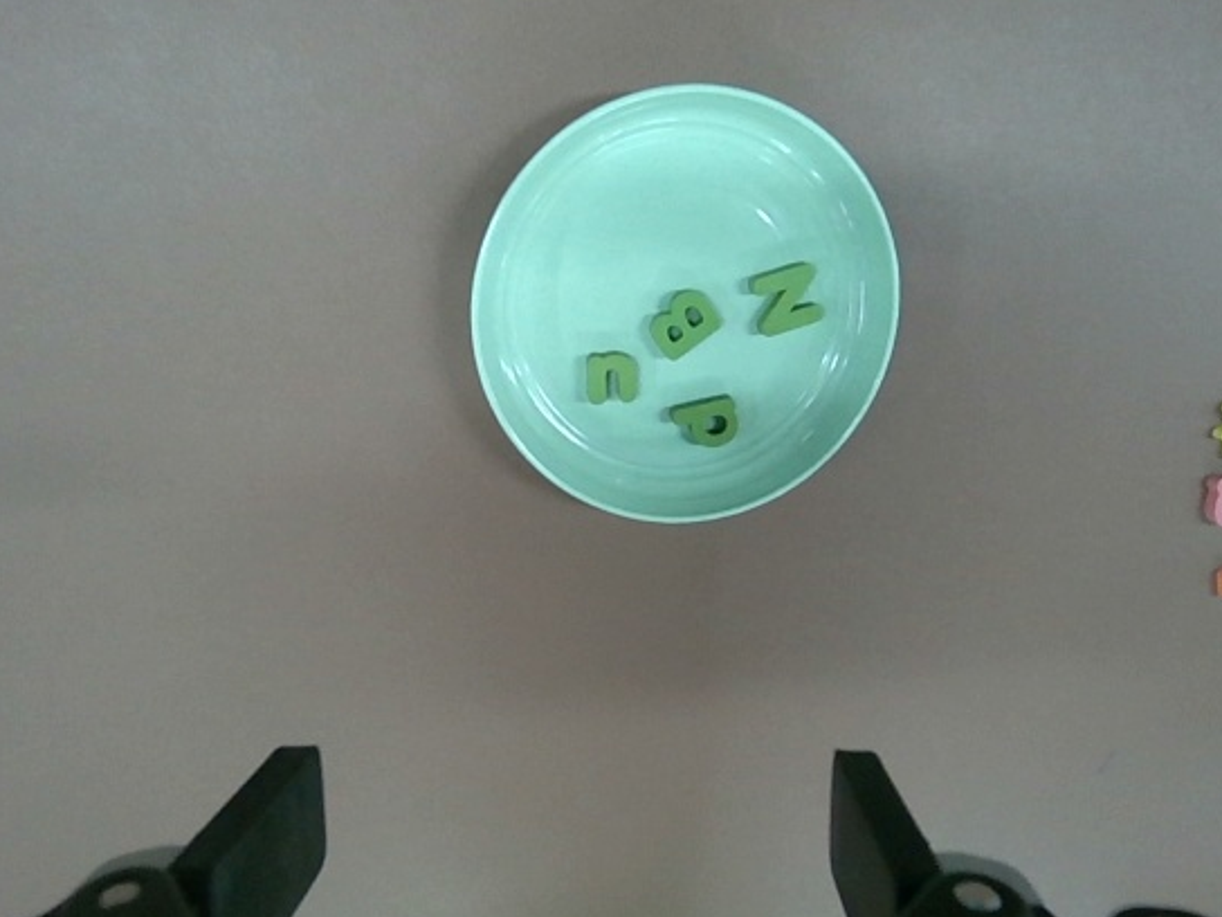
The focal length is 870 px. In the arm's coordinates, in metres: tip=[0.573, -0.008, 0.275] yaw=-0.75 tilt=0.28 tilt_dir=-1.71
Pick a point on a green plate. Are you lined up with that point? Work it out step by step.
Green plate: pixel (558, 192)
Where the gripper would land: (518, 439)
Gap right in the picture ≈ 0.024 m
Gap up in the picture ≈ 0.109 m
Picture right, in the arm's axes = (cos(yaw), sin(yaw)) = (cos(-0.75), sin(-0.75)) = (0.732, -0.682)
Picture up, in the arm's axes = (-sin(yaw), cos(yaw)) = (0.682, 0.732)
Move = gap right · picture right + gap up · picture up = 0.024 · (0.732, -0.682) + 0.109 · (0.682, 0.732) = (0.092, 0.063) m
Target = tip + move = (0.573, -0.008) + (0.092, 0.063) = (0.665, 0.055) m
Distance to move = √(0.092² + 0.063²) = 0.112 m
Lined up (within 0.02 m)? 0.112 ≥ 0.02, so no
